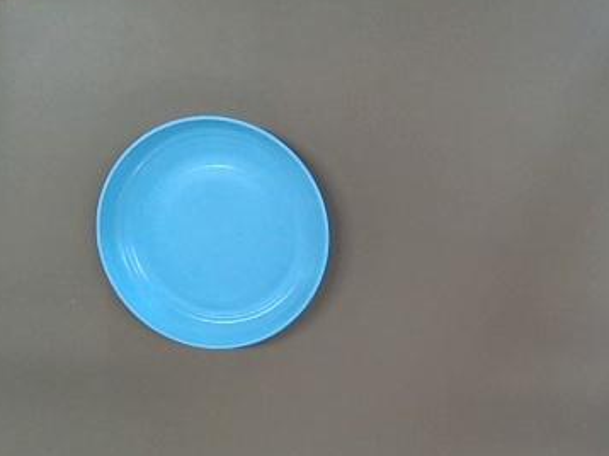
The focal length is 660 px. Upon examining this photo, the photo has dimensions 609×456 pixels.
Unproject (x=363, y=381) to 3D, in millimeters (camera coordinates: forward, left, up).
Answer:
(598, -54, -143)

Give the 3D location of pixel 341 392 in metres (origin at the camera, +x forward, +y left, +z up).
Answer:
(0.602, -0.034, -0.153)

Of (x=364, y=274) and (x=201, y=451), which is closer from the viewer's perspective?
(x=364, y=274)

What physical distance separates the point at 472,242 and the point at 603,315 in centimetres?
13.7

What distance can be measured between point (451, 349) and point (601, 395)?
5.77 inches

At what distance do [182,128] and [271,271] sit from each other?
0.14 m

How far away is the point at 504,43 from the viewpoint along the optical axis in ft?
1.80

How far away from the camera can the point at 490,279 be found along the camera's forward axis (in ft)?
1.88

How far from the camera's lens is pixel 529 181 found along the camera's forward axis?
0.56 meters

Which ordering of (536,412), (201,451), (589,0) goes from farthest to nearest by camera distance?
(201,451) > (536,412) > (589,0)

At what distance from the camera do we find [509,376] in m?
0.58

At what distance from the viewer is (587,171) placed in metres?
0.55

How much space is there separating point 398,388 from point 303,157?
0.744 feet

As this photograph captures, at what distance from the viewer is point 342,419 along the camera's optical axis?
60.5 cm

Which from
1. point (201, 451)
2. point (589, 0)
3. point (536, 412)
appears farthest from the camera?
point (201, 451)

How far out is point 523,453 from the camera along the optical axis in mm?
587

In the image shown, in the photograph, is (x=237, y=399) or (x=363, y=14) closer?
(x=363, y=14)

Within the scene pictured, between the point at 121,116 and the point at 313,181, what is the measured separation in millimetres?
178

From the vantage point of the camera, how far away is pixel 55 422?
0.64m

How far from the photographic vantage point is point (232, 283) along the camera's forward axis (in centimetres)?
59.7

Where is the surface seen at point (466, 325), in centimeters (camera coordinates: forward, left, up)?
(58.0, -14.7, -8.8)

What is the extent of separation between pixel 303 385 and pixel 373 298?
0.345 ft
